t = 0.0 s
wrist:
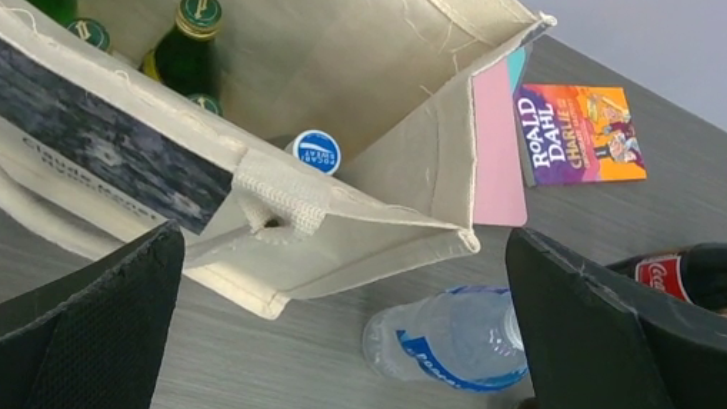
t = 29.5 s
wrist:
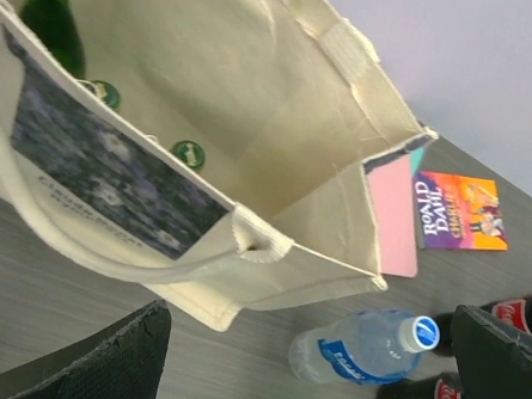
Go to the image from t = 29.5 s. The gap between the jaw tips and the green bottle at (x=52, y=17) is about 37.6 centimetres.
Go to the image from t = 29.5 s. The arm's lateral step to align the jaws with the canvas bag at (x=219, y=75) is 8.7 centimetres to the left.
